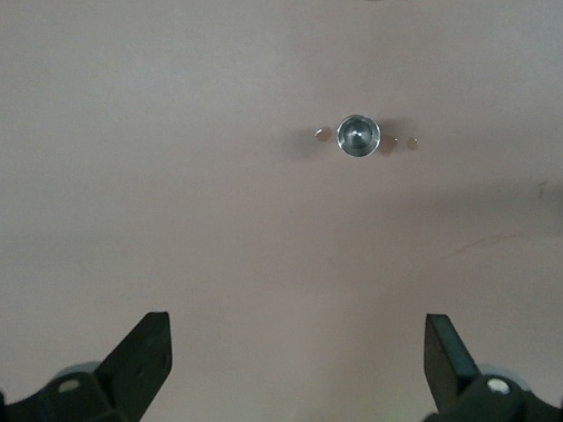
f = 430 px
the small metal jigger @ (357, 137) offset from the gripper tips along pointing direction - 17 inches
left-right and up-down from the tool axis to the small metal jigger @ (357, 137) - 2 inches to the right and 3 inches up
